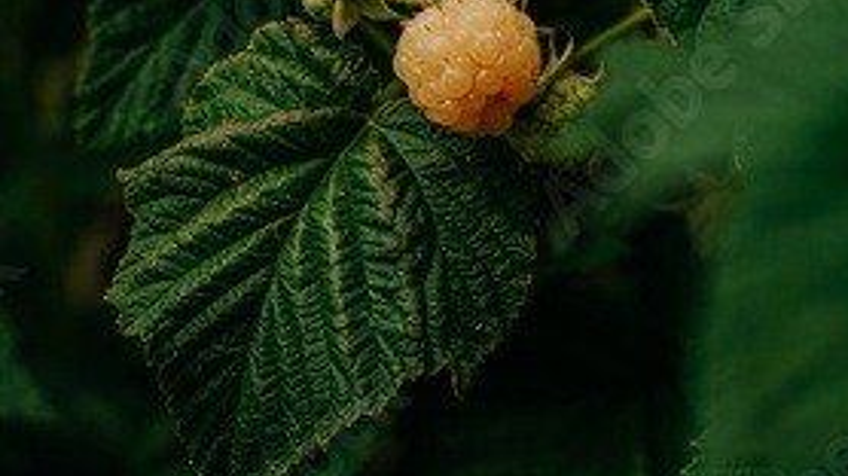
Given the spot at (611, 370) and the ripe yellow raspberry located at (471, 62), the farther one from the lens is the spot at (611, 370).
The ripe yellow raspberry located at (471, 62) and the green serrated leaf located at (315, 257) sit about 38 mm from each other.
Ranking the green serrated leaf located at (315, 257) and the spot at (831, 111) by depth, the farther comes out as the green serrated leaf located at (315, 257).
